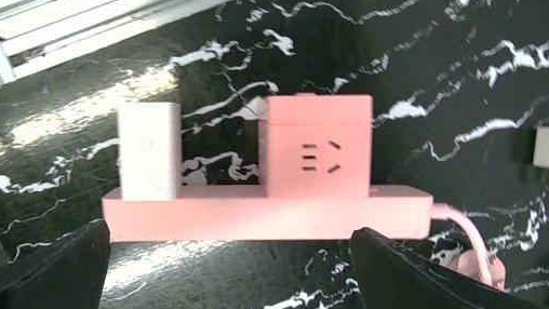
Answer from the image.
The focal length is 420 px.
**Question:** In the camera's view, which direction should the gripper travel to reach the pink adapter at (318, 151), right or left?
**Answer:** right

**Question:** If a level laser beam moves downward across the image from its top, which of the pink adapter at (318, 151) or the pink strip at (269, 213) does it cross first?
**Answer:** the pink adapter

